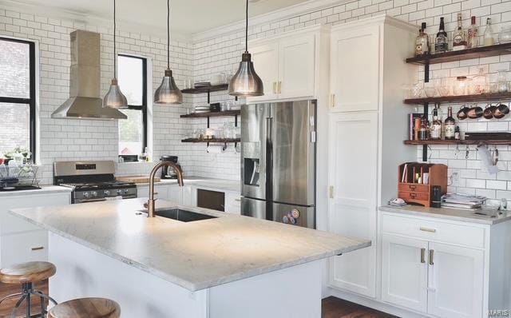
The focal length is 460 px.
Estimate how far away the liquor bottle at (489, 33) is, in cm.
367.6
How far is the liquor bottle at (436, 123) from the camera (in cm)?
394.9
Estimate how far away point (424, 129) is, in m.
4.012
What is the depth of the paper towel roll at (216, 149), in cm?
630.1
